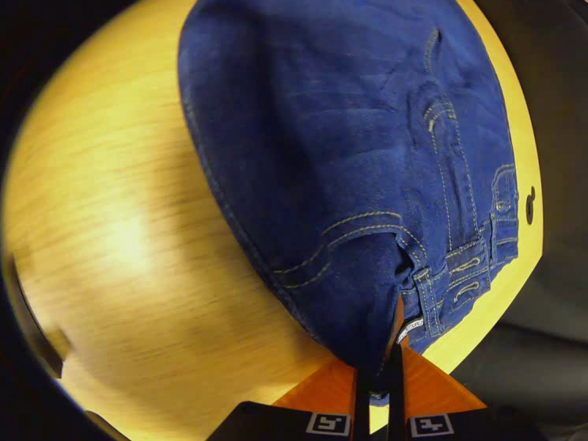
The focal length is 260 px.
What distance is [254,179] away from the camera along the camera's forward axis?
0.100 metres

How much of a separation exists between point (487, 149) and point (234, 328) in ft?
0.835

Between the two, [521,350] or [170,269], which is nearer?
[170,269]

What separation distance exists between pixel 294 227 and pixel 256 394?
0.102 meters

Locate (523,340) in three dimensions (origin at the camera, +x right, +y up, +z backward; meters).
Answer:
(0.561, -0.357, -0.378)

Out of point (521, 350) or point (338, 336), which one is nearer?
point (338, 336)

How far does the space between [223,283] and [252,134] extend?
70mm

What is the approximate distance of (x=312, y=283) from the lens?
4.19 inches

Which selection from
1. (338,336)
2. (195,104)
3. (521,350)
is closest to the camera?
(195,104)

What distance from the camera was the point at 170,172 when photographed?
94 mm

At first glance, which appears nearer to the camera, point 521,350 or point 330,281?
point 330,281

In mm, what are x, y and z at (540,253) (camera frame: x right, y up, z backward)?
(505, -74, -339)

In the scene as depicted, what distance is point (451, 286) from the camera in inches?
5.78

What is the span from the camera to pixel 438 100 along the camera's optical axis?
0.139m

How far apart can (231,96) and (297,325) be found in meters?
0.122

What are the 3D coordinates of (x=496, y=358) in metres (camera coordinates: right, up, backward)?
(0.486, -0.410, -0.400)

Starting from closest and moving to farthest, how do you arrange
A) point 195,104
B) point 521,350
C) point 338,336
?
point 195,104
point 338,336
point 521,350

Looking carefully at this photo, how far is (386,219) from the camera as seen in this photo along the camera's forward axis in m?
0.115

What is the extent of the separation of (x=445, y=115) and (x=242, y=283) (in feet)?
0.572

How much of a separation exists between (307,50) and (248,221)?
95 millimetres

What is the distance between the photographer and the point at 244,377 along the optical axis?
10.4 cm

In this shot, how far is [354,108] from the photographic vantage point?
11.2cm

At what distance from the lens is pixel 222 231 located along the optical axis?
104 mm
